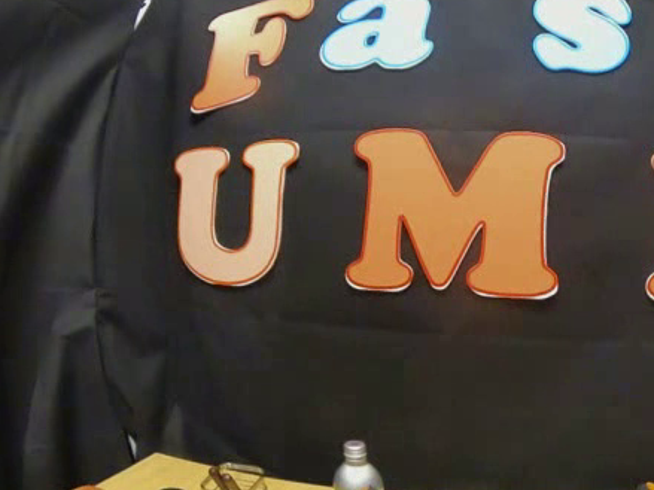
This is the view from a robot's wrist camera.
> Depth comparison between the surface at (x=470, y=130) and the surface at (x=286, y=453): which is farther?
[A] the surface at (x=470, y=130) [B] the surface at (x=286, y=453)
B
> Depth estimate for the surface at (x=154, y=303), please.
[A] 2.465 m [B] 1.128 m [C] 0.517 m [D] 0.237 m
B
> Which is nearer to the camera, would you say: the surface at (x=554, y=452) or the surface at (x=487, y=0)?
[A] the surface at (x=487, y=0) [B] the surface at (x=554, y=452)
B
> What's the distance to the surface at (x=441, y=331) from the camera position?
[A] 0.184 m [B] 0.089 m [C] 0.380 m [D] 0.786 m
D
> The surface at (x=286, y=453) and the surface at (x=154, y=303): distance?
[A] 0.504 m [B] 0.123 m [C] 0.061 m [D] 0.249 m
A
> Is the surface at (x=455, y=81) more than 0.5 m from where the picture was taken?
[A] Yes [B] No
A
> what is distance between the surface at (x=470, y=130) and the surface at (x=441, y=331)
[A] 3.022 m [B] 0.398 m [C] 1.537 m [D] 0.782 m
B
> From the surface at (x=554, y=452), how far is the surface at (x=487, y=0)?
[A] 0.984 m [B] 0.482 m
A
